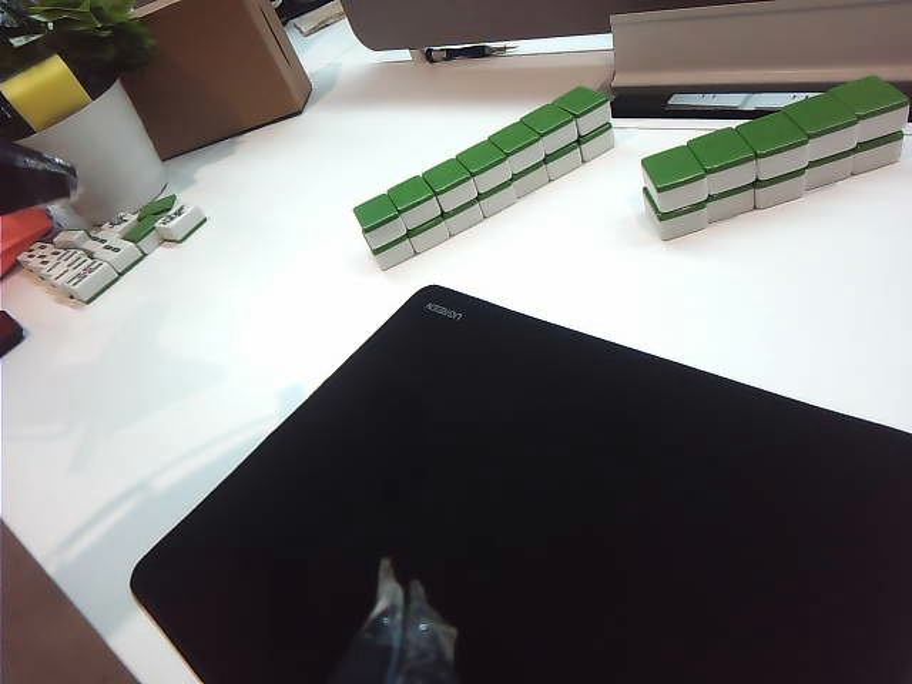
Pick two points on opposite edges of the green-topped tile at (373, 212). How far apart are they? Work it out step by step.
True span ≈ 3.0 cm
Endpoints: (359, 220), (392, 204)
Span in the image = √((392 - 359)² + (220 - 204)²) = 37 px
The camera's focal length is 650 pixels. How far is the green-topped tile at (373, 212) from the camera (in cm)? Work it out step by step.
Depth = focal length · true span / span in the image = 650 · 3.0 / 37 = 52.7 cm
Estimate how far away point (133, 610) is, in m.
0.380
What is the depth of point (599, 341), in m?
0.407
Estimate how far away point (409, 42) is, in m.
0.860
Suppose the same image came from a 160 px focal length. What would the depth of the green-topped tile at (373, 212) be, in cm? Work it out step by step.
Depth = focal length · true span / span in the image = 160 · 3.0 / 37 = 13.0 cm
